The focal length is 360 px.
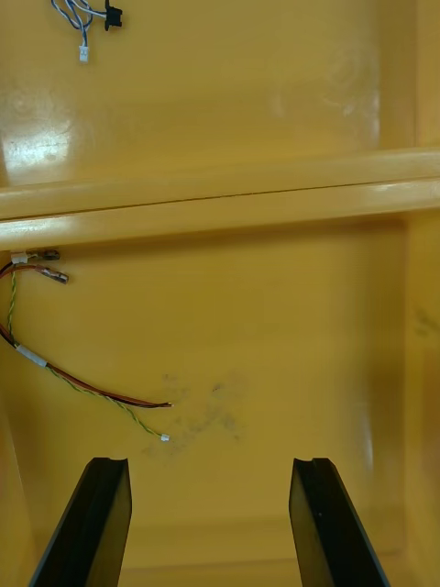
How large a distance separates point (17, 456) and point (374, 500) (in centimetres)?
28.0

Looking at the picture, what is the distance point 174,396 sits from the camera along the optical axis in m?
0.266

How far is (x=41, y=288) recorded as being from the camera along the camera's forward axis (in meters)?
0.253

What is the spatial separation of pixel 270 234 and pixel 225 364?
97mm

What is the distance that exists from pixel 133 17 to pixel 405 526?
412mm

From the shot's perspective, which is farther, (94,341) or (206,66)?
(94,341)

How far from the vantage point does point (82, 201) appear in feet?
0.590

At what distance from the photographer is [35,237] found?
0.601 feet

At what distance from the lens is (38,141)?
23.4cm

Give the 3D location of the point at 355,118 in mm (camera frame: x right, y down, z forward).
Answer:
(92, -112, 230)

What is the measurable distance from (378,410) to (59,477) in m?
0.249

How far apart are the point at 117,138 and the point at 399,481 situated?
12.77 inches

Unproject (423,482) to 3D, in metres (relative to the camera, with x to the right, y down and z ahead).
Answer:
(0.150, 0.134, 0.253)

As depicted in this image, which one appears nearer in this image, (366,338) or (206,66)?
(206,66)

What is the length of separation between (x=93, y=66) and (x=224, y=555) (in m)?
0.371

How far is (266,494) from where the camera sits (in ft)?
0.920

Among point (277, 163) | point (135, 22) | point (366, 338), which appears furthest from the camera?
point (366, 338)

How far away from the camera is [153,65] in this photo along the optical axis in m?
0.225

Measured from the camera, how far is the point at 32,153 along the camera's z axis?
0.236 meters

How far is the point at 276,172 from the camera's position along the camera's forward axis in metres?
0.176

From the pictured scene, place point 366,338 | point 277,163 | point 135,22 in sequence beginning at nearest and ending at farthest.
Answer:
point 277,163
point 135,22
point 366,338

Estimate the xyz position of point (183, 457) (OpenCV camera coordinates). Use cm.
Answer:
(-2.2, 12.5, 27.5)
